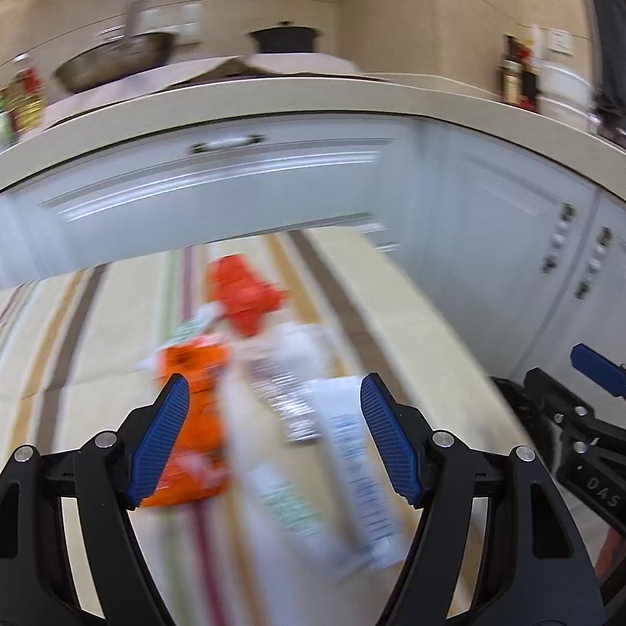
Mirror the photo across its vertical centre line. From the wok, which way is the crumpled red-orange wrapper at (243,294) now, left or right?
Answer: left
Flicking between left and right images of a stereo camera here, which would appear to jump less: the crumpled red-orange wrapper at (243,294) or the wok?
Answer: the wok
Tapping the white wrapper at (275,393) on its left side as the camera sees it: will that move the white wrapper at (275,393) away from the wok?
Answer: yes
